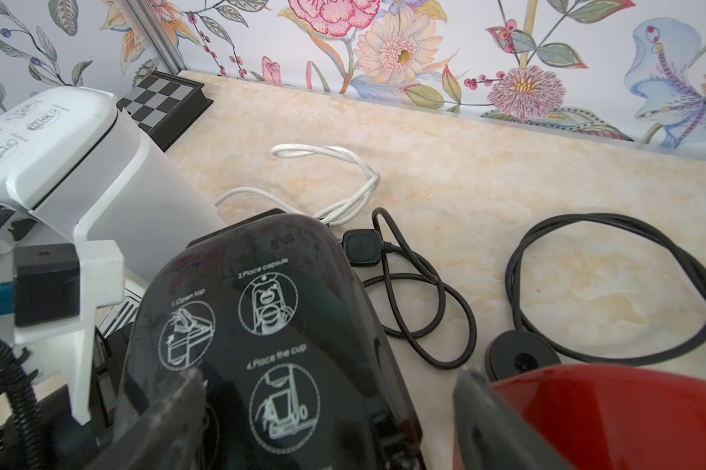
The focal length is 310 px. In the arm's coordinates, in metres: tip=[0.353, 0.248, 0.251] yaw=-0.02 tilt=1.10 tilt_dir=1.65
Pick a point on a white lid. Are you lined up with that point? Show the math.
White lid: pixel (6, 166)
Going straight down, the gripper lands at: (331, 391)
Gap right in the picture ≈ -0.209 m
Gap up in the picture ≈ 0.120 m
Picture right, in the arm's axes = (cos(yaw), sin(yaw)) = (cos(-0.02), sin(-0.02)) = (1.000, -0.020)
Picture up, in the arm's axes = (-sin(yaw), cos(yaw)) = (0.020, 1.000)
Move = gap right × picture right + gap up × picture up = -0.209 × (1.000, -0.020) + 0.120 × (0.020, 1.000) = (-0.207, 0.124) m
Goal = tip + move = (0.353, 0.248) + (-0.207, 0.124) = (0.146, 0.372) m
Distance to move = √((-0.207)² + 0.124²) = 0.241 m
Lined up (within 0.02 m)? 0.241 ≥ 0.02, so no
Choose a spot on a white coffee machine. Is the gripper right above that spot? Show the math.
White coffee machine: pixel (61, 174)
Going straight down, the gripper lands at: (331, 391)
Gap right in the picture ≈ -0.188 m
Gap up in the picture ≈ 0.125 m
Picture right, in the arm's axes = (cos(yaw), sin(yaw)) = (cos(-0.02), sin(-0.02)) = (1.000, -0.020)
Picture up, in the arm's axes = (-sin(yaw), cos(yaw)) = (0.020, 1.000)
Move = gap right × picture right + gap up × picture up = -0.188 × (1.000, -0.020) + 0.125 × (0.020, 1.000) = (-0.185, 0.129) m
Goal = tip + move = (0.353, 0.248) + (-0.185, 0.129) = (0.168, 0.377) m
Distance to move = √((-0.185)² + 0.129²) = 0.226 m
Lined up (within 0.02 m)? 0.226 ≥ 0.02, so no
